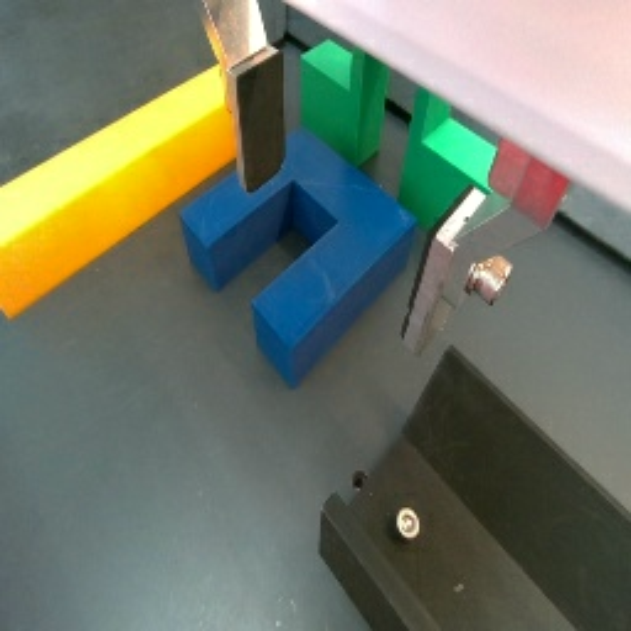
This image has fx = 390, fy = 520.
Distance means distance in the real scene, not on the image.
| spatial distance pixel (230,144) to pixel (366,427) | 18.9 centimeters |
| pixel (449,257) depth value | 10.9 centimeters |
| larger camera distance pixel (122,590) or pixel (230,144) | Pixel (230,144) |
